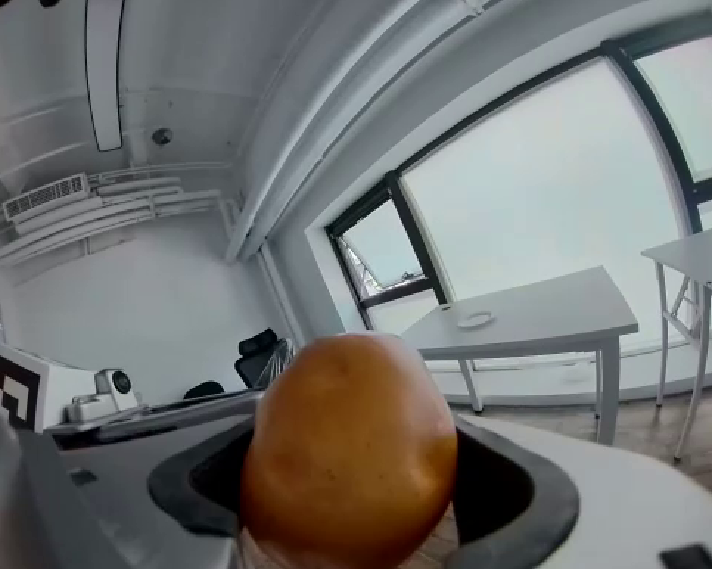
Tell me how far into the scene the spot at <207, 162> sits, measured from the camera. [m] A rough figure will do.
2.2
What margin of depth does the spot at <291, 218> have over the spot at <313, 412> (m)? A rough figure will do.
2.1
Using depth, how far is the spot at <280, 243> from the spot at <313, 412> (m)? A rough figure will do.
2.6
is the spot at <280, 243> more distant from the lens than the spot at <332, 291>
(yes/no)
yes
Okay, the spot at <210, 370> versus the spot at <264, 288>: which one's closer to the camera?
spot at <210, 370>
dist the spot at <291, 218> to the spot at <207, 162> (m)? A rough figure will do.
1.4
